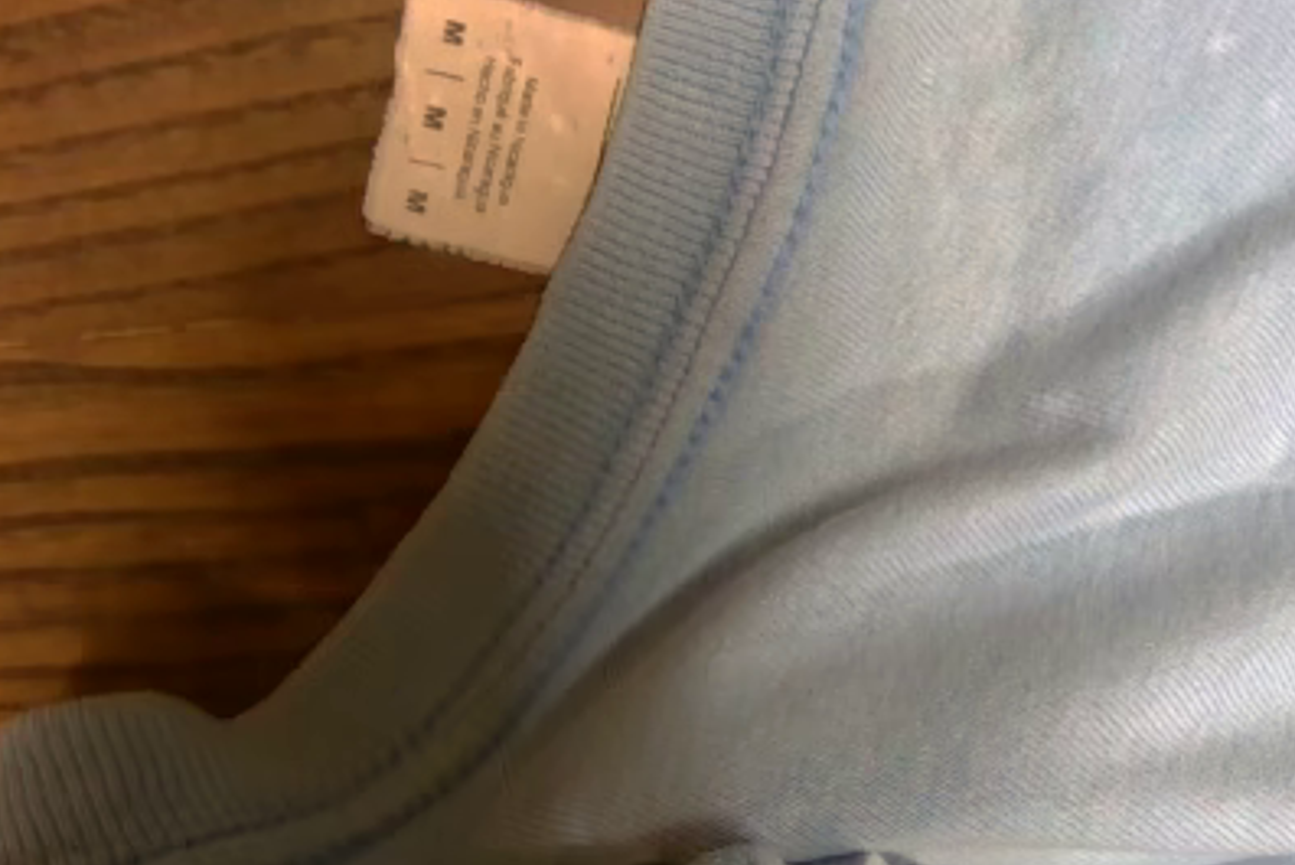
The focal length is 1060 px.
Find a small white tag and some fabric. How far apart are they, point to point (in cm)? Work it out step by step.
Small white tag: pixel (507, 66), depth ≈ 11.1 cm
Fabric: pixel (1074, 550), depth ≈ 12.6 cm
Difference in the image plane ≈ 8.2 cm
Depth difference = 12.6 - 11.1 = 1.5 cm
Distance = √(difference in the image plane² + depth difference²) = √(8.2² + 1.5²) = 8.3 cm
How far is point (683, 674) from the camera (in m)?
0.119
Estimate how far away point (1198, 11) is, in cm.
11.5
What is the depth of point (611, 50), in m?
0.112
